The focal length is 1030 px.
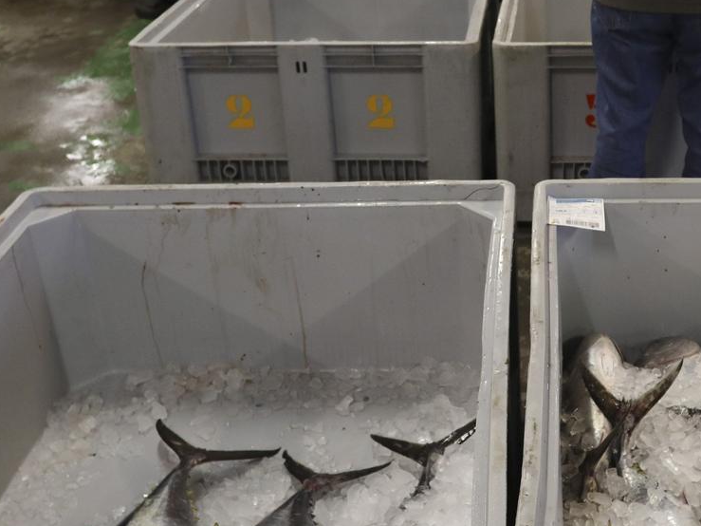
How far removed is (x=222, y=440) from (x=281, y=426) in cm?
12

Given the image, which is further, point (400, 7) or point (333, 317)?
point (400, 7)

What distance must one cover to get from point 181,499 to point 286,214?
60 cm

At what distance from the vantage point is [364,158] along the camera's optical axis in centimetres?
327

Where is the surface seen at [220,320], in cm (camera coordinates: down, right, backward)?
(12, -27, -236)

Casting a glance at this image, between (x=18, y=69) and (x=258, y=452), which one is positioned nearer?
(x=258, y=452)

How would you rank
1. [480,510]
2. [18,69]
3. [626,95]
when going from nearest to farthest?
[480,510] → [626,95] → [18,69]

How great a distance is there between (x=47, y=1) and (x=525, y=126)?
4.14 metres

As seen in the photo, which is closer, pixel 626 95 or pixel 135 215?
pixel 135 215

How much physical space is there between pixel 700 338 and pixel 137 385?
49.2 inches

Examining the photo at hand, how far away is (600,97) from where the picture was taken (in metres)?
2.75

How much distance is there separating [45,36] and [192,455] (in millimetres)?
4190

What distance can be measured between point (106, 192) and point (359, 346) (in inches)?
24.7

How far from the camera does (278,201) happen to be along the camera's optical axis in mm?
2197

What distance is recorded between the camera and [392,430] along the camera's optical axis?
222 centimetres

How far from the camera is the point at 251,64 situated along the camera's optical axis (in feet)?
10.3

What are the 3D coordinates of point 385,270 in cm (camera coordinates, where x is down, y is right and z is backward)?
(1, 8, -223)

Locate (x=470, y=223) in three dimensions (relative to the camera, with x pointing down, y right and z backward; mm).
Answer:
(-82, 249, -2090)

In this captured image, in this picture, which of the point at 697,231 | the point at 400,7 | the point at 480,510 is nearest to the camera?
the point at 480,510

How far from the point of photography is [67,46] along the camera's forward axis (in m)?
5.60

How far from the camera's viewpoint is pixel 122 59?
211 inches

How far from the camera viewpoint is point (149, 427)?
2329 millimetres

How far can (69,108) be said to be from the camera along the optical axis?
481 centimetres
